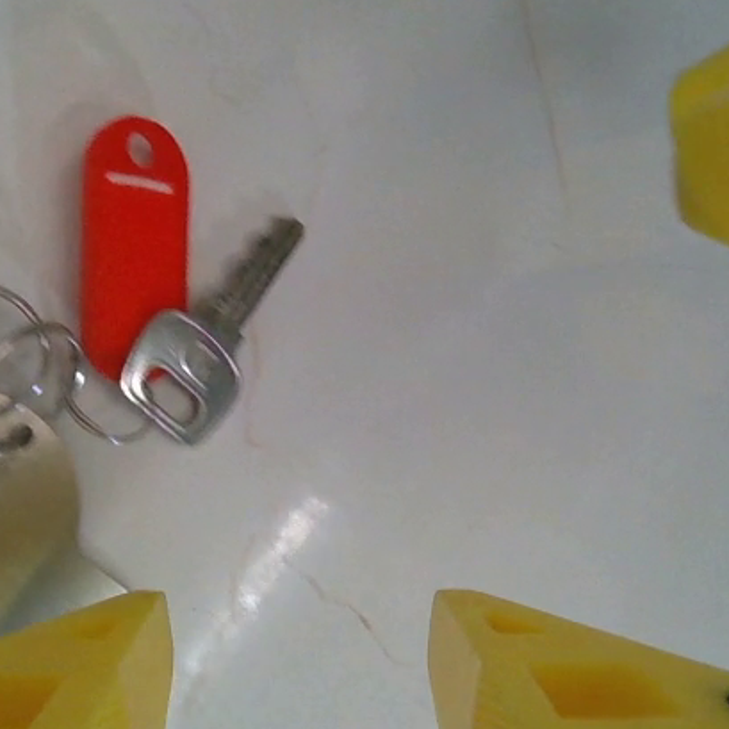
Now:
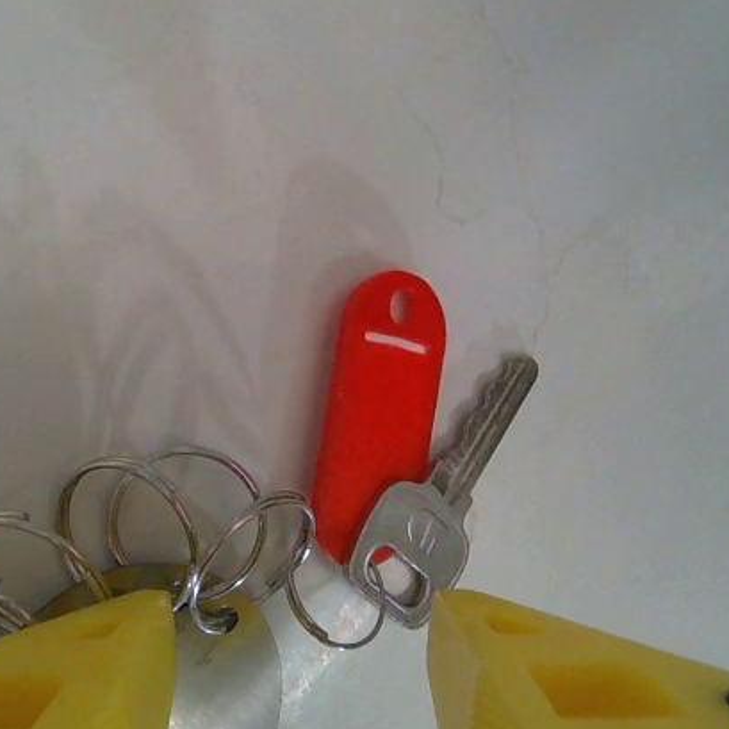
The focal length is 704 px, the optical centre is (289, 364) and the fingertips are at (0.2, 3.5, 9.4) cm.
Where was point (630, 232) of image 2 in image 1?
[392, 121]
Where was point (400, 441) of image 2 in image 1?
[157, 273]
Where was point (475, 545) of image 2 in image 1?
[251, 380]
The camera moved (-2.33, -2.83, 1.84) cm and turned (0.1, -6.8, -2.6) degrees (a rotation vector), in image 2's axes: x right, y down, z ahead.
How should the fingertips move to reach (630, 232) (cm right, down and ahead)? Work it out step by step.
Match in image 1: (392, 121)
Lens distortion: small
With the camera's turn undone = (392, 121) rotated by (-0.1, 6.8, 2.6) degrees = (490, 123)
Disparity in x = 490 − 630 = -140 px
Pixels from centre = 490 − 289 = 201 px
Depth = (focal length × move right − pixels from centre × move ahead) ÷ disparity = (704 × (-2.33) − 201 × 1.84) ÷ (-140) = (-1640.32 − 369.84) ÷ (-140) = -2010.16 ÷ (-140) = 14.4 cm
Right of the camera = (x − centre x) × depth ÷ focal length = (630 − 289) × 14.4 ÷ 704 = 7.0 cm
Down from the camera = (y − centre y) × depth ÷ focal length = (232 − 364) × 14.4 ÷ 704 = -2.7 cm
Offset = (right, down, depth) − fingertips = (7.0, -2.7, 14.4) − (0.2, 3.5, 9.4) = (6.8, -6.2, 5.0) cm
Between the fingers? no
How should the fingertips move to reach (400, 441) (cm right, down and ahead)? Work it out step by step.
Match in image 1: (157, 273)
Lens distortion: small
With the camera's turn undone = (157, 273) rotated by (-0.1, 6.8, 2.6) degrees = (246, 272)
Disparity in y = 272 − 441 = -169 px
Pixels from centre = 272 − 364 = -92 px
Depth = (focal length × move down − pixels from centre × move ahead) ÷ disparity = (704 × (-2.83) − (-92) × 1.84) ÷ (-169) = (-1992.32 − (-169.28)) ÷ (-169) = -1823.04 ÷ (-169) = 10.8 cm
Right of the camera = (x − centre x) × depth ÷ focal length = (400 − 289) × 10.8 ÷ 704 = 1.7 cm
Down from the camera = (y − centre y) × depth ÷ focal length = (441 − 364) × 10.8 ÷ 704 = 1.2 cm
Offset = (right, down, depth) − fingertips = (1.7, 1.2, 10.8) − (0.2, 3.5, 9.4) = (1.5, -2.3, 1.4) cm
Between the fingers? no
